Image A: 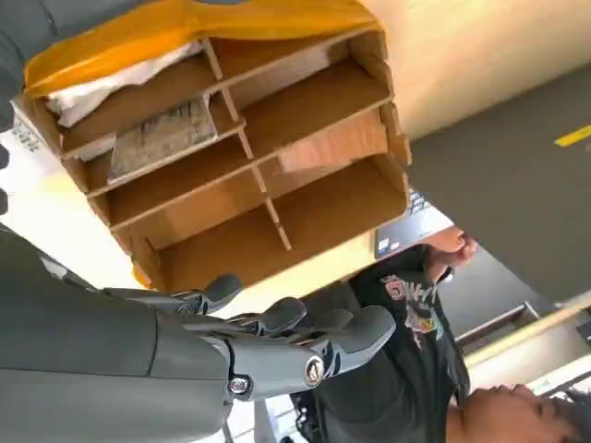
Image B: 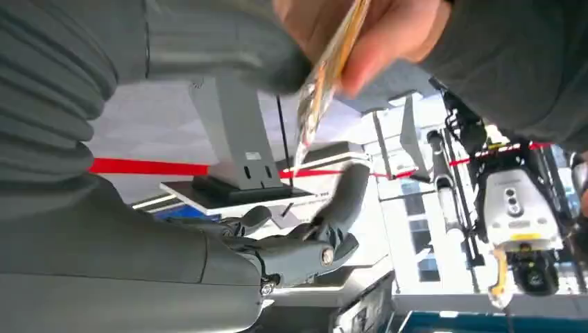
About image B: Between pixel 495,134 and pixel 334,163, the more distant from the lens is pixel 334,163.
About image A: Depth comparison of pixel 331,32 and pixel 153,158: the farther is pixel 331,32.
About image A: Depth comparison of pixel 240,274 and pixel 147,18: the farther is pixel 240,274.
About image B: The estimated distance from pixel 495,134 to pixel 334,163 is 370.6cm.
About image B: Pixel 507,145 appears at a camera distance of 157.6cm.
